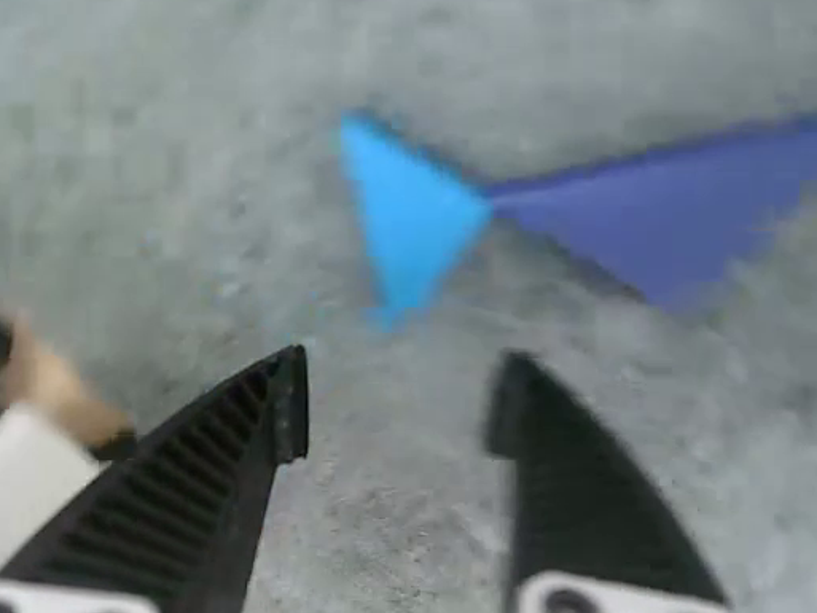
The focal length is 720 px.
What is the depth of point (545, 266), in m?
0.158
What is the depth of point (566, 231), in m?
0.143
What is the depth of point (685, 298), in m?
0.148
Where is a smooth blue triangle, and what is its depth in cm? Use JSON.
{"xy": [421, 215], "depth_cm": 14.6}
